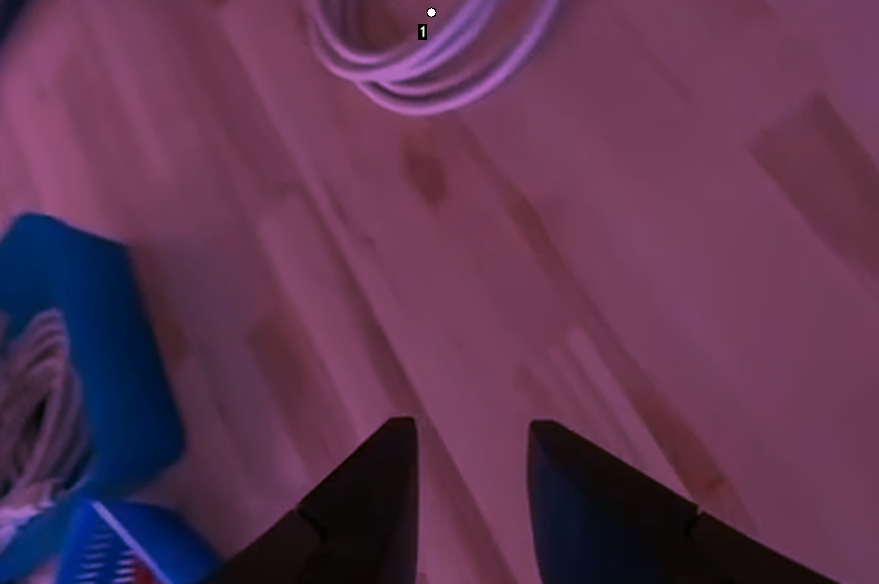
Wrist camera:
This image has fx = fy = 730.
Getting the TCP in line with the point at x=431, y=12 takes 0 inches left and 3 inches up.
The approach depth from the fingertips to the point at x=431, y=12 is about 12 inches.
